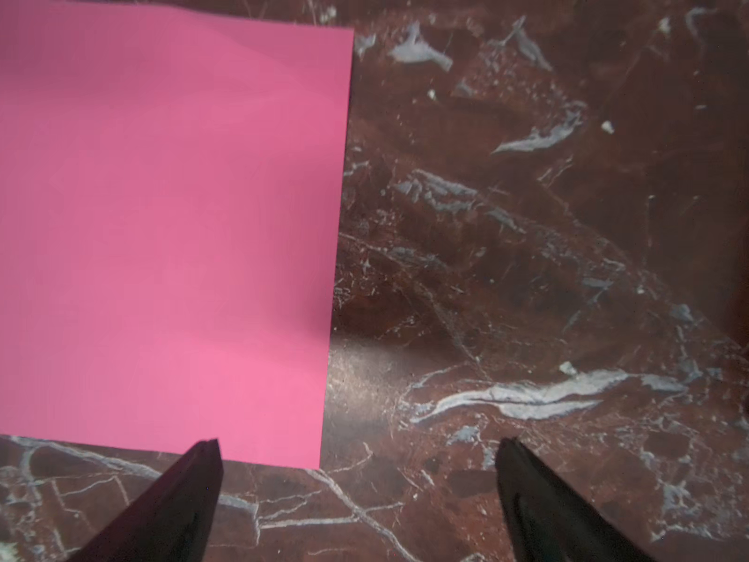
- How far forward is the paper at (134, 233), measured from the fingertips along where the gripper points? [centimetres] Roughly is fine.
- The paper at (134, 233) is 8 centimetres ahead.
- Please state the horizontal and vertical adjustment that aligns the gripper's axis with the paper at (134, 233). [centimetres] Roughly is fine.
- It's 10 centimetres to the left and 4 centimetres up in the gripper's frame.
